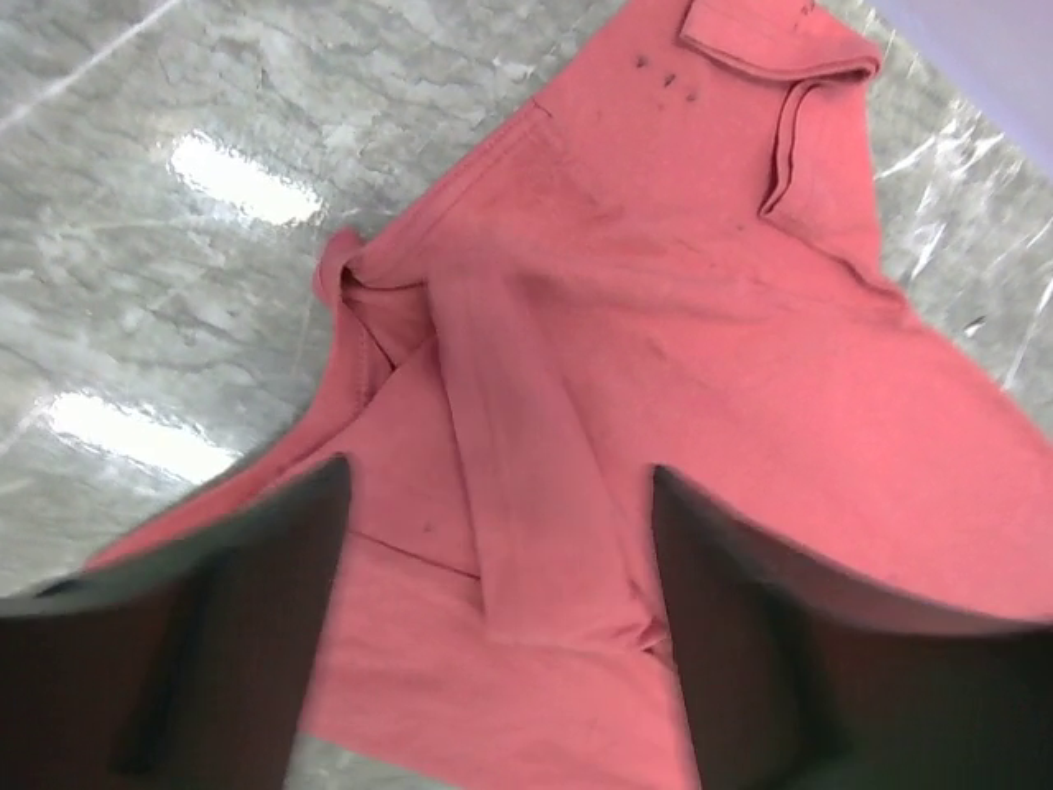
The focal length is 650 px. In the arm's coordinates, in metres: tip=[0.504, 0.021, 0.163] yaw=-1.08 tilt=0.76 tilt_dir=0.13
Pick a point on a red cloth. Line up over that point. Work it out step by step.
Red cloth: pixel (642, 283)
Spot straight below the gripper: (410, 382)
Gap right in the image ≈ 0.109 m
Gap up in the image ≈ 0.044 m
Image right, in the arm's axes = (cos(yaw), sin(yaw)) = (cos(-1.08), sin(-1.08)) = (0.471, -0.882)
Image up, in the arm's axes = (-sin(yaw), cos(yaw)) = (0.882, 0.471)
Move = gap right × image right + gap up × image up = 0.109 × (0.471, -0.882) + 0.044 × (0.882, 0.471) = (0.090, -0.075) m
Target = tip + move = (0.504, 0.021) + (0.090, -0.075) = (0.594, -0.054) m
Distance to move = √(0.090² + (-0.075)²) = 0.117 m
Lined up already (within 0.02 m)? 0.117 ≥ 0.02, so no
